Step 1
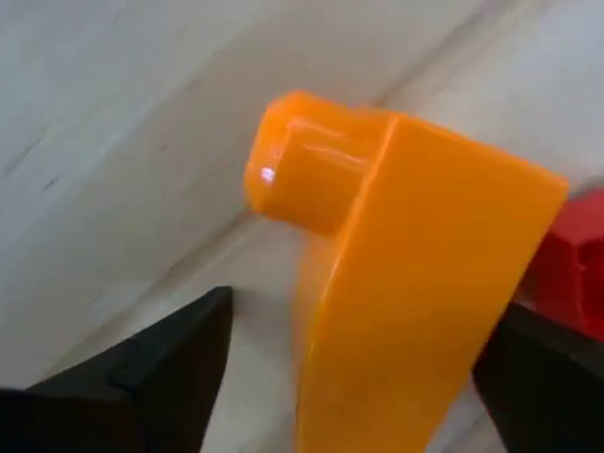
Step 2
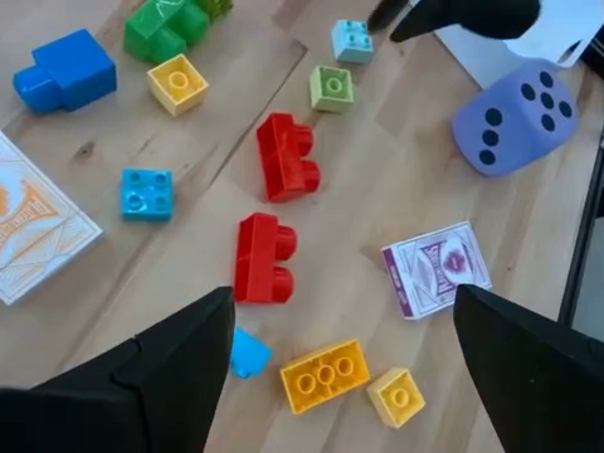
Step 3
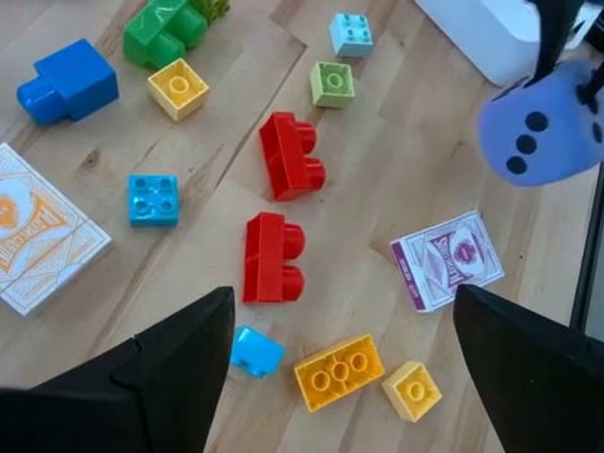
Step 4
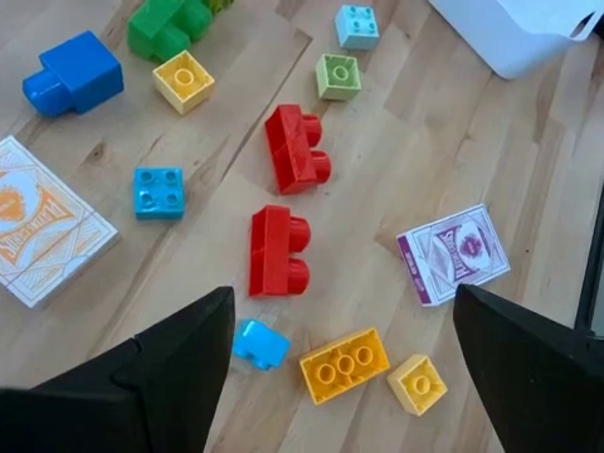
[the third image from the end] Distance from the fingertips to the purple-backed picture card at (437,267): 26.6 cm.
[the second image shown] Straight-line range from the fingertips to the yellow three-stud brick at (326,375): 20.6 cm.
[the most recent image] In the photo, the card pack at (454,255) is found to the right of the gripper.
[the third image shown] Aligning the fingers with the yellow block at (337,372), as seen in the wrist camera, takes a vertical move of 14.2 cm down.
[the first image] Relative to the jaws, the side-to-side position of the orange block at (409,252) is 0.8 cm right.
